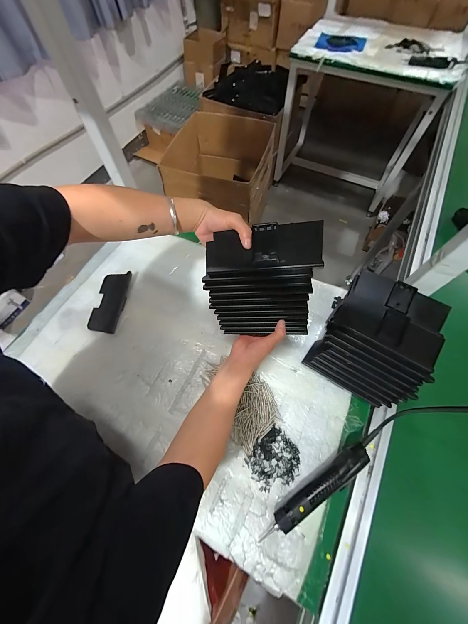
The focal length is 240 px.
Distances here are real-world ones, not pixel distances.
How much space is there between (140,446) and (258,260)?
1.364 ft

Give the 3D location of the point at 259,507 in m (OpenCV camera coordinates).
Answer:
(0.045, 0.348, 0.425)

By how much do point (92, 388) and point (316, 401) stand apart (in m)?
0.488

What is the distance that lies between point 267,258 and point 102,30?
209.0 centimetres

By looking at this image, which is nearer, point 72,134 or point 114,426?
point 114,426

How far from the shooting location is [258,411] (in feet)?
1.579

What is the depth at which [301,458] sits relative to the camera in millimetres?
461

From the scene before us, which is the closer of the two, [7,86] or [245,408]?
[245,408]

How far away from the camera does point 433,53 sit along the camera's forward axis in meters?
1.186

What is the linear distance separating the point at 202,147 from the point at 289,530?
6.539ft

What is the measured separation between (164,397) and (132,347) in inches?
5.61

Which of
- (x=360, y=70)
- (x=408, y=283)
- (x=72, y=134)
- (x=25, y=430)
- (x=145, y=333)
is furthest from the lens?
(x=72, y=134)

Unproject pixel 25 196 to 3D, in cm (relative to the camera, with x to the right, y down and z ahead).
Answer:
(-22.8, -12.7, 26.1)

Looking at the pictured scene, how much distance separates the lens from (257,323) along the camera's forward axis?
0.458 metres

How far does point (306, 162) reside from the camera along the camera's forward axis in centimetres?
202.8

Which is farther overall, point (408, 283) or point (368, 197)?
point (368, 197)

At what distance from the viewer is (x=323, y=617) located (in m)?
0.379

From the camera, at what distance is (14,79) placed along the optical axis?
1.270m

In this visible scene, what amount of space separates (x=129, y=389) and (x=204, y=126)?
68.55 inches

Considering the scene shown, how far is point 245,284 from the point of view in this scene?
0.374 meters

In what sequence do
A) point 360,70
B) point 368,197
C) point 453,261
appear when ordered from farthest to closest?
point 368,197, point 360,70, point 453,261

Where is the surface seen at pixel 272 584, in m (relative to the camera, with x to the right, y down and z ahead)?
(0.062, 0.438, 0.382)

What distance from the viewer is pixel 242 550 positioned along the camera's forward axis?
400 millimetres
